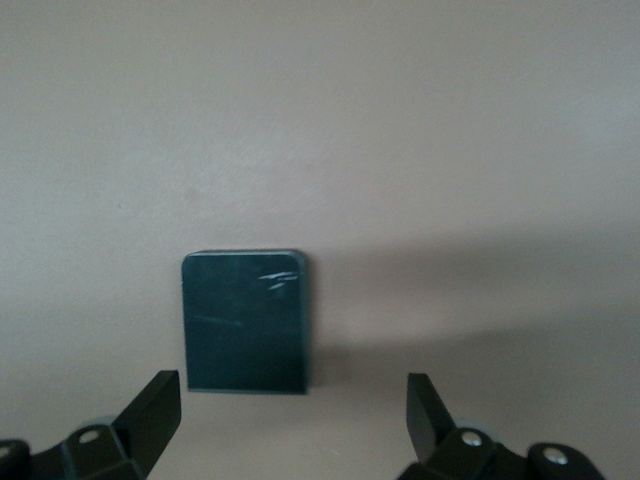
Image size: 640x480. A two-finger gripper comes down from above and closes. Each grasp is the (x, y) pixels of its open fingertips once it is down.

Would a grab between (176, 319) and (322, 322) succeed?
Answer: Yes

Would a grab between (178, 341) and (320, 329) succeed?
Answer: Yes

